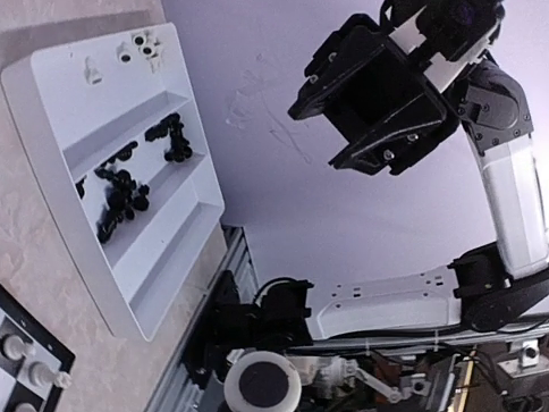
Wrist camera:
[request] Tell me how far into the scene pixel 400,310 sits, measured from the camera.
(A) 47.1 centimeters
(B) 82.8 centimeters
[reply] A
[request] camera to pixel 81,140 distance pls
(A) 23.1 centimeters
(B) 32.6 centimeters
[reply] B
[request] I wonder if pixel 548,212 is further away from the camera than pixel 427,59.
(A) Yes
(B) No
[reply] A
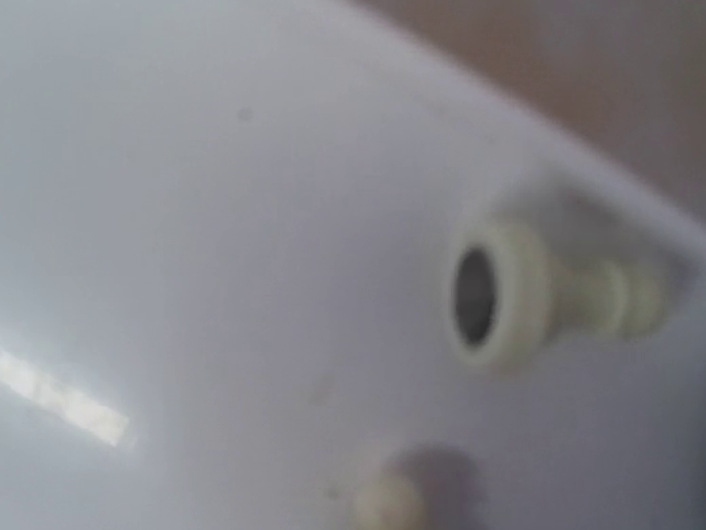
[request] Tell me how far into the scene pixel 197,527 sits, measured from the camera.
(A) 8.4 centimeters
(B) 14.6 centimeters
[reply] A
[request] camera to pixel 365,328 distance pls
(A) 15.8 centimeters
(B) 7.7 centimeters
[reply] B
